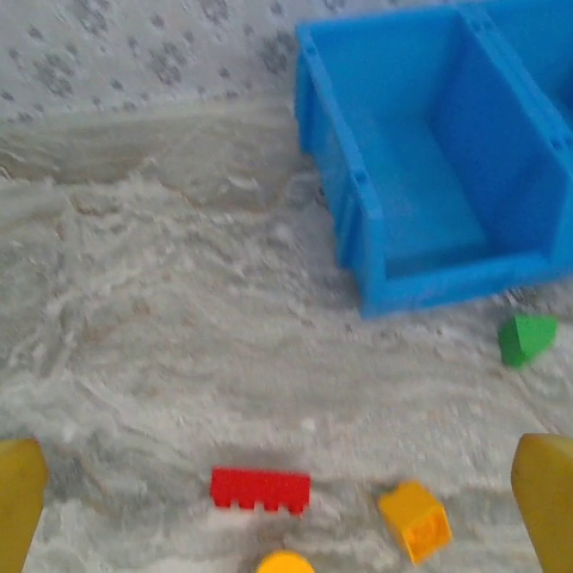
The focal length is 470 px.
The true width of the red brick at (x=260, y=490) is 2.2 centimeters.
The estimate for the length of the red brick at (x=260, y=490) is 6.3 centimeters.
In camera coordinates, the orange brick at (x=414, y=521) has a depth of 28.8 centimeters.
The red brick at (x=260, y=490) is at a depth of 29.5 centimeters.
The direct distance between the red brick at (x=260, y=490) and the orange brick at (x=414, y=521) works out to 9.7 centimeters.
